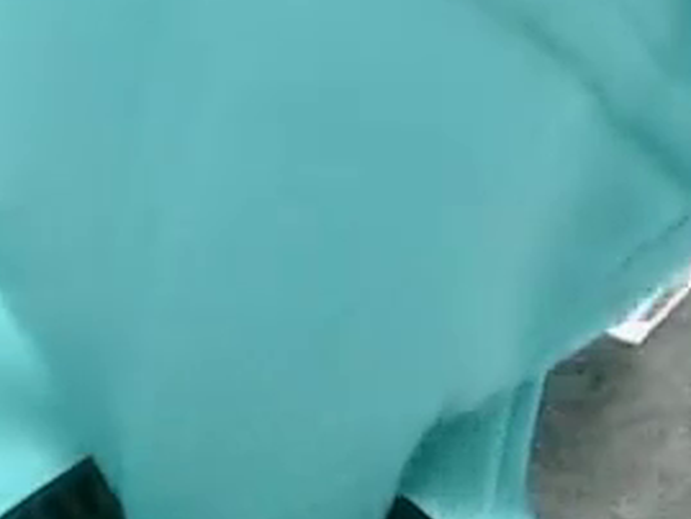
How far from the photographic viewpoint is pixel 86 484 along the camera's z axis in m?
0.121

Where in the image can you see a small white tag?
[661,301]

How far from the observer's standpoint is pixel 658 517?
0.189 m

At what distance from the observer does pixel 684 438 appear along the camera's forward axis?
183 millimetres

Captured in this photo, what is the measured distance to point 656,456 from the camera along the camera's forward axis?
0.185m
